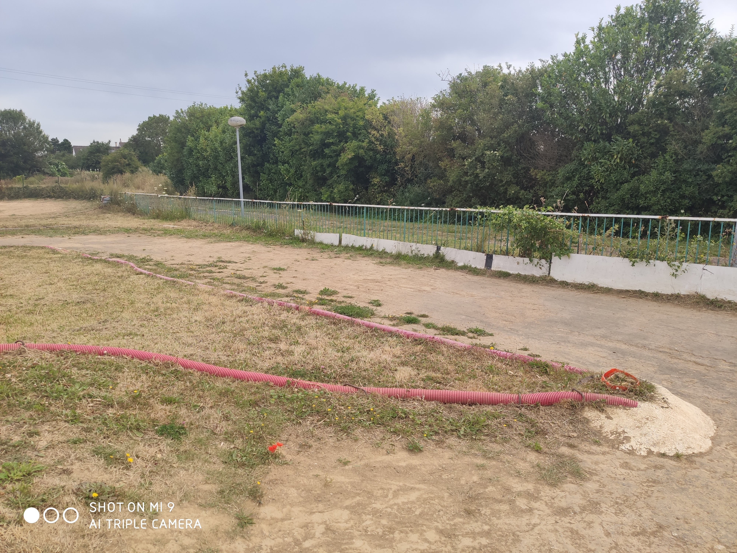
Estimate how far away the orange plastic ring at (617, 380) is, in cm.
385.8
